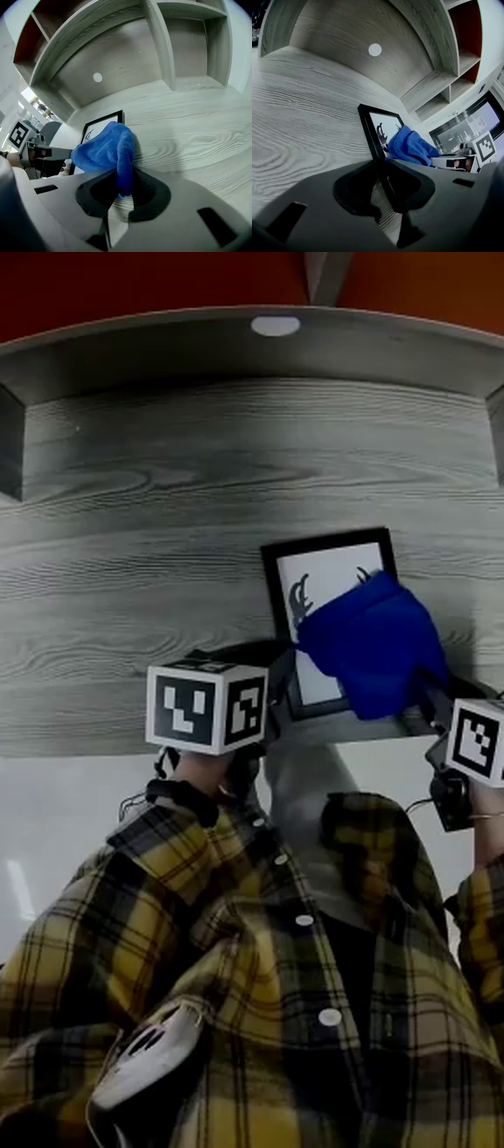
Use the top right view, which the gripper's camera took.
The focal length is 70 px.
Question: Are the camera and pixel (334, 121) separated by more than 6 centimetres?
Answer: Yes.

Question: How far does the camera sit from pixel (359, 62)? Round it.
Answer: Approximately 24 centimetres.

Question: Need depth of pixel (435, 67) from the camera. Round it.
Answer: Approximately 27 centimetres.

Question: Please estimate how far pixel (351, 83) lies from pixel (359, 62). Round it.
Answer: Approximately 14 centimetres.

